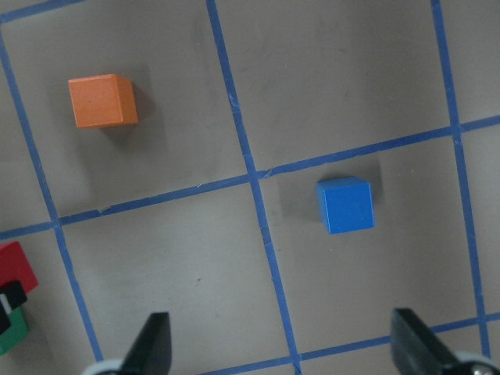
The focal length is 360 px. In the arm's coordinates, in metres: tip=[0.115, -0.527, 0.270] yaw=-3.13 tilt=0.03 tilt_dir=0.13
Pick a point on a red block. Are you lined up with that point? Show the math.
Red block: pixel (14, 266)
Spot straight below the gripper: (270, 213)
Gap right in the image ≈ -0.240 m
Gap up in the image ≈ -0.027 m
Image right, in the arm's axes = (cos(yaw), sin(yaw)) = (cos(-3.13), sin(-3.13)) = (-1.000, -0.012)
Image up, in the arm's axes = (-sin(yaw), cos(yaw)) = (0.012, -1.000)
Move = gap right · image right + gap up · image up = -0.240 · (-1.000, -0.012) + (-0.027) · (0.012, -1.000) = (0.240, 0.030) m
Target = tip + move = (0.115, -0.527) + (0.240, 0.030) = (0.355, -0.497) m
Distance to move = √(0.240² + 0.030²) = 0.242 m
Lined up (within 0.02 m)? 0.242 ≥ 0.02, so no
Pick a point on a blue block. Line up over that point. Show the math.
Blue block: pixel (344, 198)
Spot straight below the gripper: (270, 213)
Gap right in the image ≈ 0.077 m
Gap up in the image ≈ 0.024 m
Image right, in the arm's axes = (cos(yaw), sin(yaw)) = (cos(-3.13), sin(-3.13)) = (-1.000, -0.012)
Image up, in the arm's axes = (-sin(yaw), cos(yaw)) = (0.012, -1.000)
Move = gap right · image right + gap up · image up = 0.077 · (-1.000, -0.012) + 0.024 · (0.012, -1.000) = (-0.077, -0.025) m
Target = tip + move = (0.115, -0.527) + (-0.077, -0.025) = (0.038, -0.552) m
Distance to move = √((-0.077)² + (-0.025)²) = 0.081 m
Lined up to begin with (within 0.02 m)? 0.081 ≥ 0.02, so no
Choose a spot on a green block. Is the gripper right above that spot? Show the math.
Green block: pixel (18, 331)
Spot straight below the gripper: (270, 213)
Gap right in the image ≈ -0.316 m
Gap up in the image ≈ -0.143 m
Image right, in the arm's axes = (cos(yaw), sin(yaw)) = (cos(-3.13), sin(-3.13)) = (-1.000, -0.012)
Image up, in the arm's axes = (-sin(yaw), cos(yaw)) = (0.012, -1.000)
Move = gap right · image right + gap up · image up = -0.316 · (-1.000, -0.012) + (-0.143) · (0.012, -1.000) = (0.314, 0.147) m
Target = tip + move = (0.115, -0.527) + (0.314, 0.147) = (0.429, -0.380) m
Distance to move = √(0.314² + 0.147²) = 0.347 m
Lined up (within 0.02 m)? 0.347 ≥ 0.02, so no
